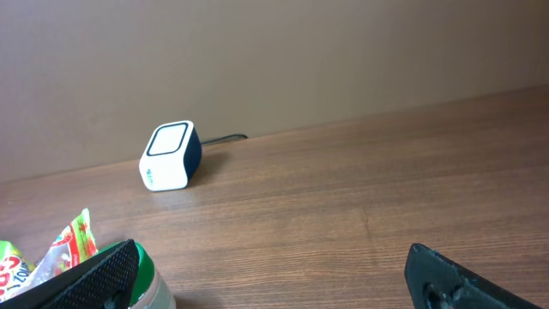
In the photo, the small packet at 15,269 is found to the left of the gripper.
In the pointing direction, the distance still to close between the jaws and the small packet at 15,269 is 6.5 in.
